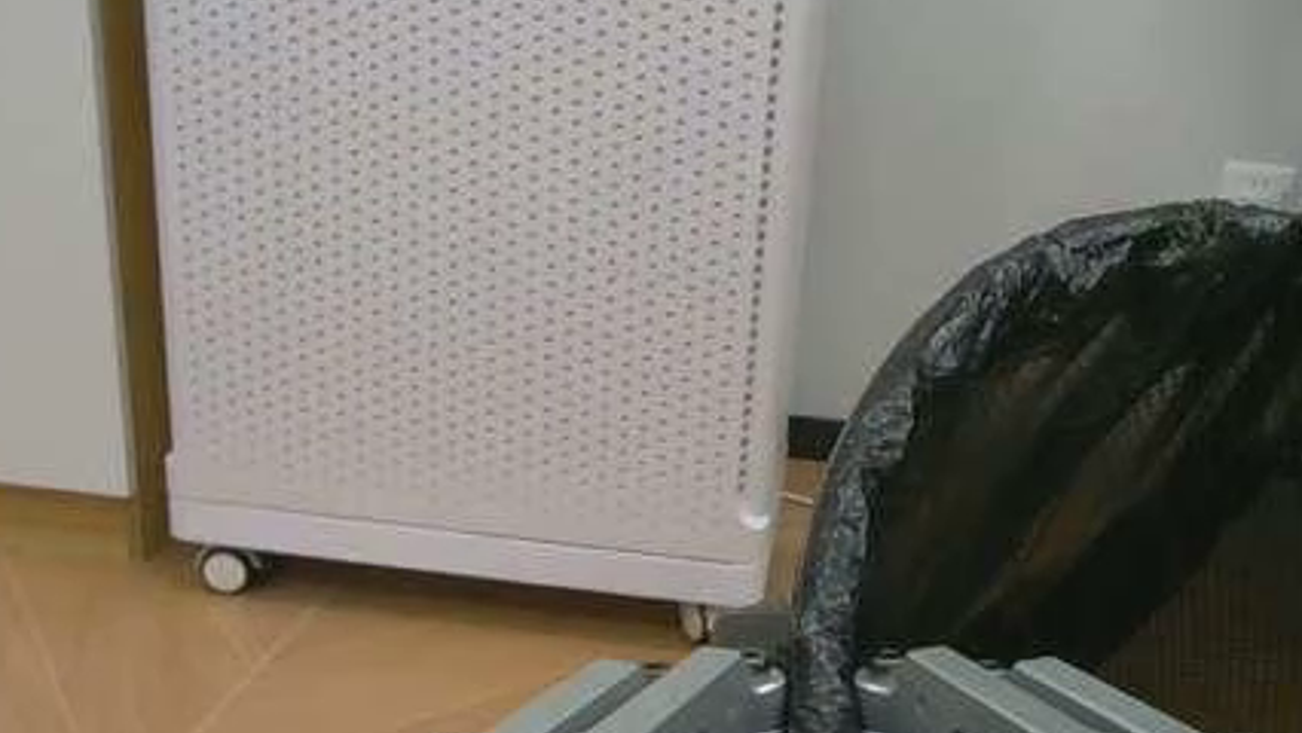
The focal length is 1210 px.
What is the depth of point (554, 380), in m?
1.05
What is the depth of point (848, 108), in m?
1.48
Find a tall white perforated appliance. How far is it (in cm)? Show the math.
Pixel: (481, 68)
Edges: (154, 106), (811, 106)
Apparent size = 811 - 154 = 657 px
Real size ~ 56.6 cm
Depth = focal length * real size / apparent size = 1210 * 56.6 / 657 = 104.2 cm
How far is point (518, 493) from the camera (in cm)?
108.3
